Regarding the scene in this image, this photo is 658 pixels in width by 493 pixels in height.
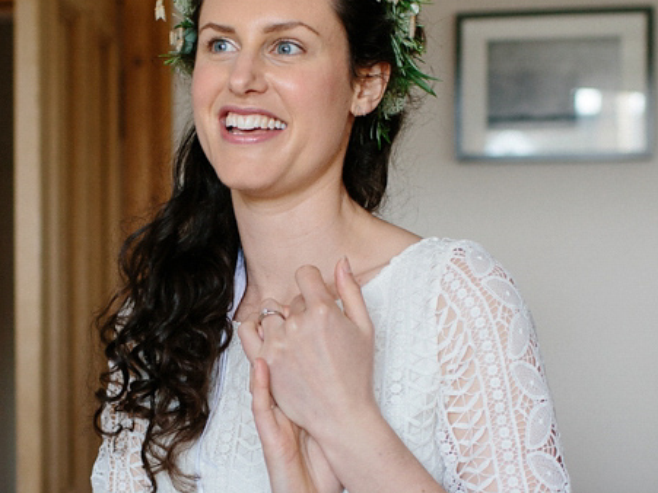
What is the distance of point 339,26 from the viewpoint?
120 cm

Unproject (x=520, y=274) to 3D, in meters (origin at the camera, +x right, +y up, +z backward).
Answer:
(0.47, -0.07, -2.98)

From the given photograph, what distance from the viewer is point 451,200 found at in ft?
9.87

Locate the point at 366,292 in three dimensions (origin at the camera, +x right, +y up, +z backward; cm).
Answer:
(4, -5, -118)

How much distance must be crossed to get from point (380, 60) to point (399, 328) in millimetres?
300

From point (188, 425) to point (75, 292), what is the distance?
1.49m

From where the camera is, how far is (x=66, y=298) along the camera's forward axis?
253 cm

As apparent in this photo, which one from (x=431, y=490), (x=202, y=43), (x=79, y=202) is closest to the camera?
(x=431, y=490)

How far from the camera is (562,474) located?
1035 mm

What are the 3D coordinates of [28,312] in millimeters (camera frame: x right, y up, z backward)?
(-565, -124, -2208)

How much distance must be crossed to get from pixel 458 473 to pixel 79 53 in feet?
5.98

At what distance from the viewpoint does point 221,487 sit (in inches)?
46.8

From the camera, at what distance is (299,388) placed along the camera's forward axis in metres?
1.00

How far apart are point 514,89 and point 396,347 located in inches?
76.9

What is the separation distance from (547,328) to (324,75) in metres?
1.93

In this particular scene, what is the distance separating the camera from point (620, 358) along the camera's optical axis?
9.74 ft

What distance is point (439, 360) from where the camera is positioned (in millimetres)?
1093

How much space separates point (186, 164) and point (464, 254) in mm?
400

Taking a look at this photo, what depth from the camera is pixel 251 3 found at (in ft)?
3.83

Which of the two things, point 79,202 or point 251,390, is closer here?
point 251,390

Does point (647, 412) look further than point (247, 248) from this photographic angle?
Yes

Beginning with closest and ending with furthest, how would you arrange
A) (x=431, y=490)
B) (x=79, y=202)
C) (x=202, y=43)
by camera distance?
(x=431, y=490) → (x=202, y=43) → (x=79, y=202)
